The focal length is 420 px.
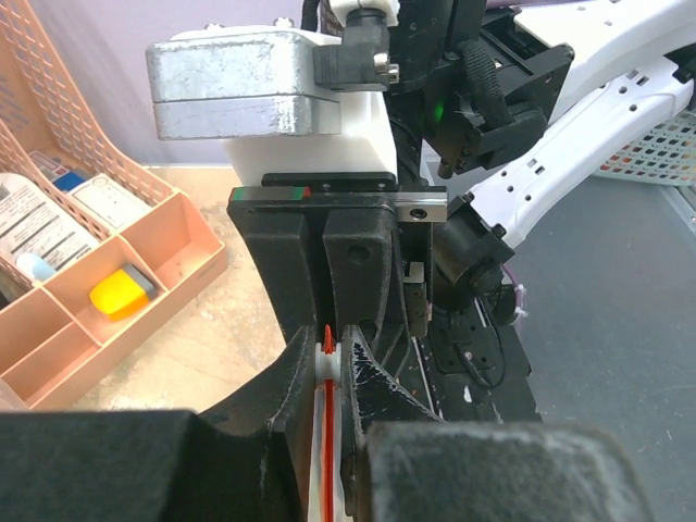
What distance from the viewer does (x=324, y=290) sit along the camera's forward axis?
0.525ft

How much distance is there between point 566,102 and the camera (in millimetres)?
263

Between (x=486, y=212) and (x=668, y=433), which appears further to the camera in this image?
(x=668, y=433)

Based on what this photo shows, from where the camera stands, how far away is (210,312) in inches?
18.92

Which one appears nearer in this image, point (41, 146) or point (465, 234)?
point (465, 234)

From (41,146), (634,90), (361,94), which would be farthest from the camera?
(41,146)

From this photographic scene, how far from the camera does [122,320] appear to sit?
16.87 inches

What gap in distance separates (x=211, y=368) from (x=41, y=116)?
15.62 inches

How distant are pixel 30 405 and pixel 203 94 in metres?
0.42

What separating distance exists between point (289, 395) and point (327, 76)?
0.242 ft

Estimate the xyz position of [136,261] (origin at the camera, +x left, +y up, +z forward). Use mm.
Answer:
(224, 3, 434)

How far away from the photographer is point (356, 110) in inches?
5.05

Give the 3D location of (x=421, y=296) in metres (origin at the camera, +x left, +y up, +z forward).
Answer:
(-0.030, -0.014, 0.186)

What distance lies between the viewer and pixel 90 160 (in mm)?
541

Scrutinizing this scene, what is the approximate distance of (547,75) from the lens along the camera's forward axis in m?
0.23

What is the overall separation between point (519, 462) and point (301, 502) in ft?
0.25

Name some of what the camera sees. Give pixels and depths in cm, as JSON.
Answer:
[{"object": "red zip strip", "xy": [327, 435], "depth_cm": 12.9}]

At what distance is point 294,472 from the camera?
0.260 feet
